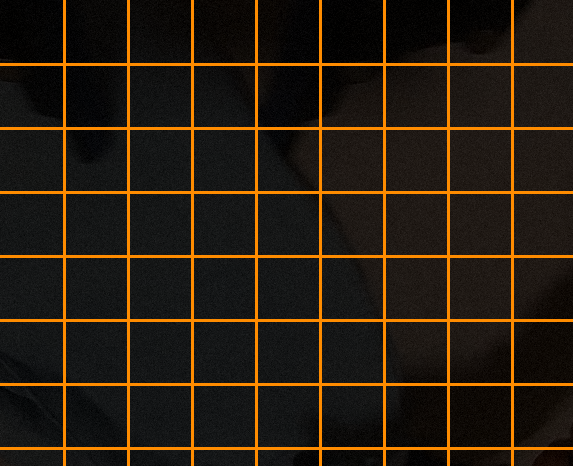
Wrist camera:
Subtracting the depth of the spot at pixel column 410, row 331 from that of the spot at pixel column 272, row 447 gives 2.8 cm.
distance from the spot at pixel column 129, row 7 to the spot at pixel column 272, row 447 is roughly 17.1 cm
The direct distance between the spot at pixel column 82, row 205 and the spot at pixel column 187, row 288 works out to 4.1 cm.
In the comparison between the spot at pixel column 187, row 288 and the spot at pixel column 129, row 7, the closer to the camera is the spot at pixel column 129, row 7.
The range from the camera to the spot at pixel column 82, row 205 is 11.6 cm.
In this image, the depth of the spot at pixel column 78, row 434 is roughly 15.9 cm.
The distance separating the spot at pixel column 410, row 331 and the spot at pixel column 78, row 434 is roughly 14.4 cm.
